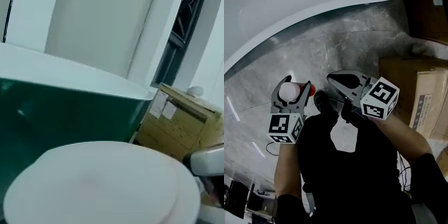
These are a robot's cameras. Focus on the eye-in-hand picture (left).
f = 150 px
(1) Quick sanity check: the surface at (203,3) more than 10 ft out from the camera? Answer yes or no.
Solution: no
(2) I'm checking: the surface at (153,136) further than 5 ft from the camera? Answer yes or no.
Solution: no
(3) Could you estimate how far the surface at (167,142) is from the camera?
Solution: By my estimate, the surface at (167,142) is 3.1 ft from the camera.
